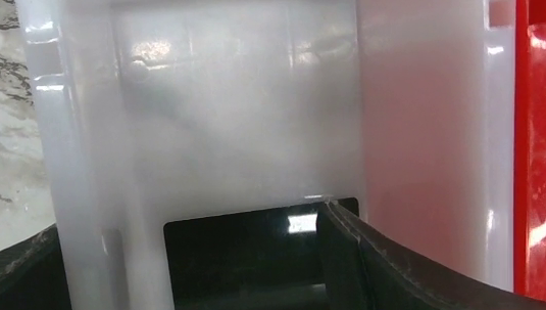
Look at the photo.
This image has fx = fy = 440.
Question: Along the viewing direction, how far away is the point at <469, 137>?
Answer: 12.8 cm

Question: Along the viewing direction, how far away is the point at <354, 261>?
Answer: 11.0 cm

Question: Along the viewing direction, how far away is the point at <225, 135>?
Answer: 18.3 cm

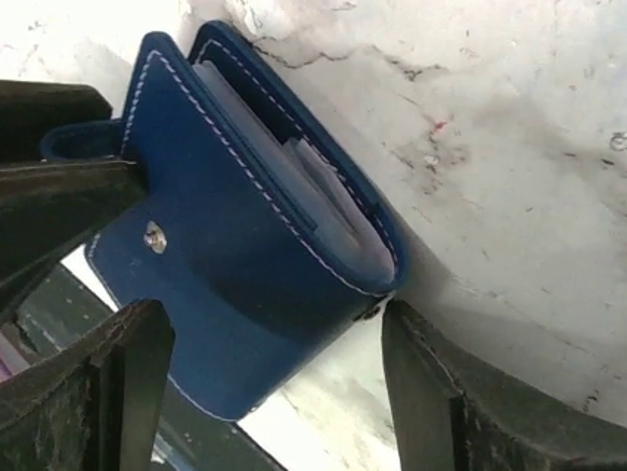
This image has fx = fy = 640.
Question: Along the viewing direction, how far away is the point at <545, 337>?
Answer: 12.6 cm

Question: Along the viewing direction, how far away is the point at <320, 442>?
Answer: 20.2 cm

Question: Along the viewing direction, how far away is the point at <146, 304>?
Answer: 13.6 cm

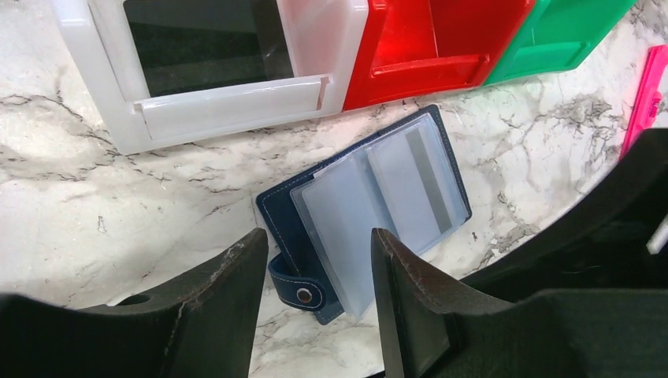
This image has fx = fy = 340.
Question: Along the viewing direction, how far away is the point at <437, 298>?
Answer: 7.4 cm

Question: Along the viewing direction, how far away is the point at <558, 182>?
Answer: 35.1 cm

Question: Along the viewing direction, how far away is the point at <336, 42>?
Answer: 17.0 cm

